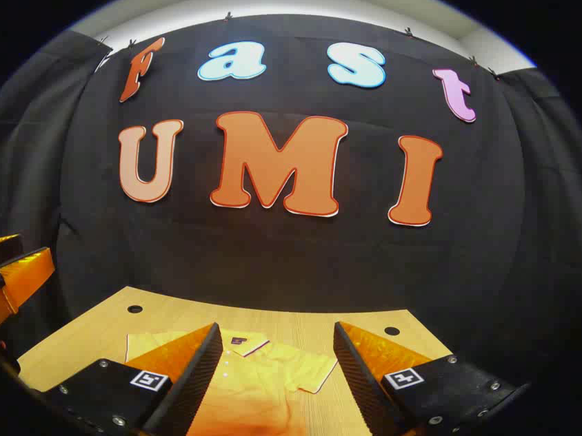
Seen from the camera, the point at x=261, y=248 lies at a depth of 0.62 meters.
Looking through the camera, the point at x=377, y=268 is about 0.64 meters away.
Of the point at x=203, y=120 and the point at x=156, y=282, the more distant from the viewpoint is the point at x=156, y=282.
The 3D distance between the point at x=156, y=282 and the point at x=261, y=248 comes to 0.43 meters.
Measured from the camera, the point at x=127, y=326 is 0.42 meters away.
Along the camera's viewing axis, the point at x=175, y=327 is 0.48 meters out.
